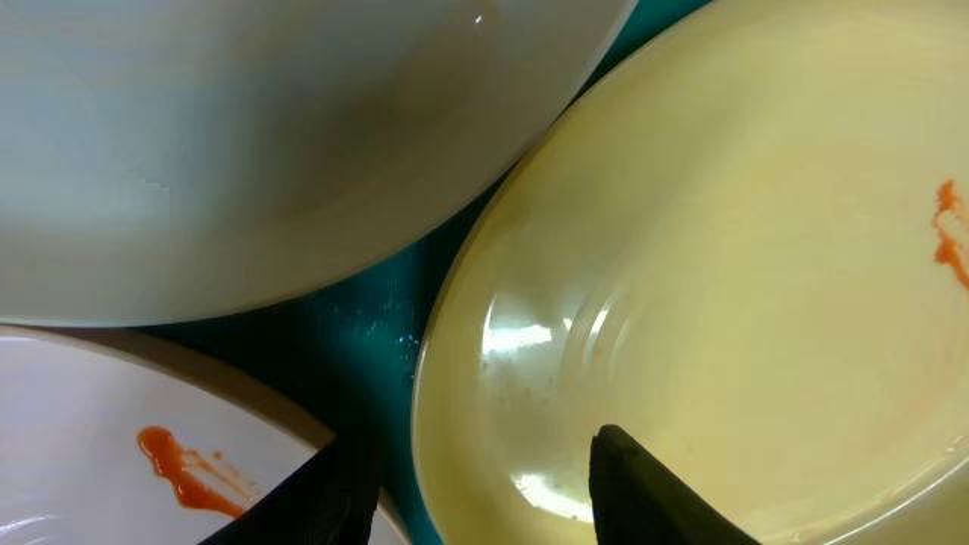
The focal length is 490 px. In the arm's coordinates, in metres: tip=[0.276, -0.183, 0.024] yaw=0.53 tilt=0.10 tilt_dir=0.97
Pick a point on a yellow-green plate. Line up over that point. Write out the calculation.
Yellow-green plate: at (704, 295)
Going straight down, the gripper lands at: (473, 380)
Gap right in the picture ≈ 0.055 m
Gap up in the picture ≈ 0.019 m
Picture right, in the arm's axes = (cos(yaw), sin(yaw)) = (cos(0.53), sin(0.53)) = (0.863, 0.506)
Picture up, in the arm's axes = (-sin(yaw), cos(yaw)) = (-0.506, 0.863)
Move = gap right × picture right + gap up × picture up = 0.055 × (0.863, 0.506) + 0.019 × (-0.506, 0.863) = (0.038, 0.044) m
New position = tip + move = (0.276, -0.183) + (0.038, 0.044) = (0.314, -0.139) m
Length of the move = √(0.038² + 0.044²) = 0.058 m
Already lined up (within 0.02 m)? 0.058 ≥ 0.02, so no
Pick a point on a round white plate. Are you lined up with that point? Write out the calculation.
Round white plate: at (88, 392)
Going straight down, the gripper lands at: (473, 380)
Gap right in the picture ≈ -0.085 m
Gap up in the picture ≈ 0.002 m
Picture right, in the arm's axes = (cos(yaw), sin(yaw)) = (cos(0.53), sin(0.53)) = (0.863, 0.506)
Picture up, in the arm's axes = (-sin(yaw), cos(yaw)) = (-0.506, 0.863)
Move = gap right × picture right + gap up × picture up = -0.085 × (0.863, 0.506) + 0.002 × (-0.506, 0.863) = (-0.074, -0.041) m
New position = tip + move = (0.276, -0.183) + (-0.074, -0.041) = (0.202, -0.224) m
Length of the move = √((-0.074)² + (-0.041)²) = 0.085 m
Lined up (within 0.02 m)? 0.085 ≥ 0.02, so no
